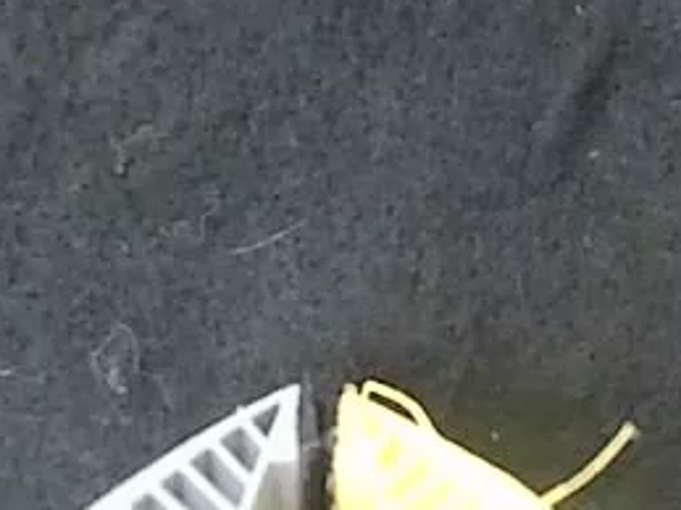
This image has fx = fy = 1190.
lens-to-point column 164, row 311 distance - 0.14 meters
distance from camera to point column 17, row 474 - 0.14 meters
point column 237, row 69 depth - 0.14 meters
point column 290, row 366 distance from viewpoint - 0.13 meters
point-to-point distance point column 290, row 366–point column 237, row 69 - 0.03 meters
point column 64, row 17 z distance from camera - 0.14 meters
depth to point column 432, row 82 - 0.14 meters
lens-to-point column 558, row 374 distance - 0.13 meters
